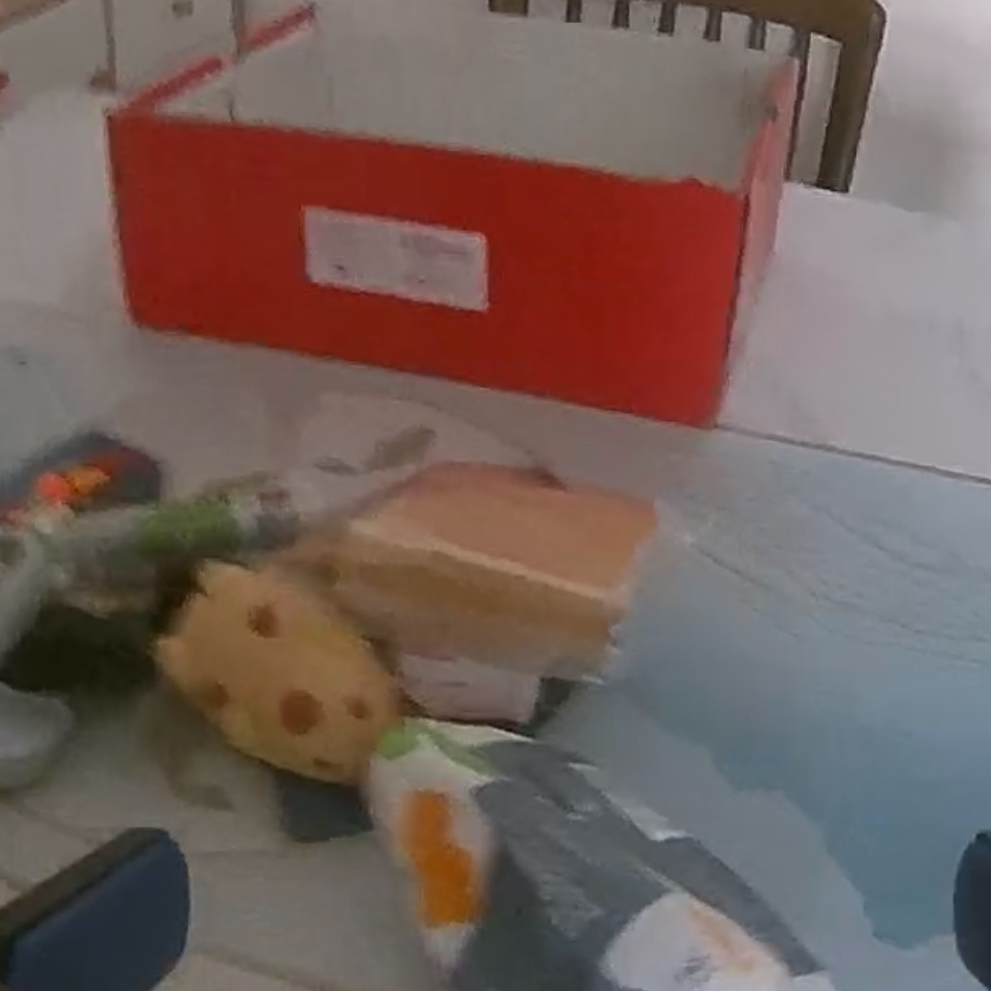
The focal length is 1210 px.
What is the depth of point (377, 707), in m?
0.308
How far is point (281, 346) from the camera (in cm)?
51.4
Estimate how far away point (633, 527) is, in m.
0.372
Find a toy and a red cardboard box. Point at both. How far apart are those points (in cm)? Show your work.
Toy: pixel (283, 678), depth: about 30.6 cm
Red cardboard box: pixel (500, 201), depth: about 44.1 cm
Gap in the image plane: about 17.2 cm
Depth gap = 44.1 - 30.6 = 13.5 cm
Straight-line distance = sqrt(gap in the image plane^2 + depth gap^2) = sqrt(17.2^2 + 13.5^2) = 21.9 cm
